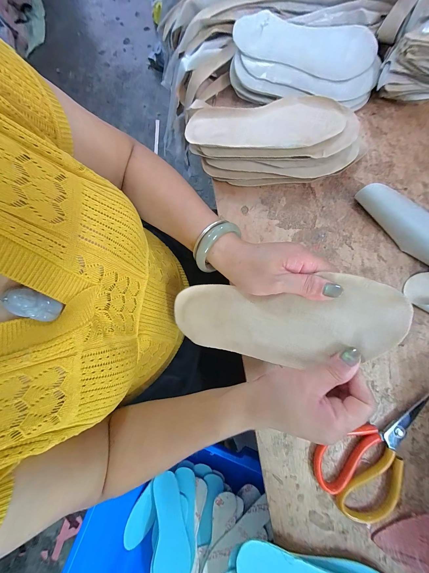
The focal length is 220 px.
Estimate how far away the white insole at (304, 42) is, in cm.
35.1
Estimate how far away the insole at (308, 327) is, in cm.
23.7
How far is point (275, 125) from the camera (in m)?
0.327
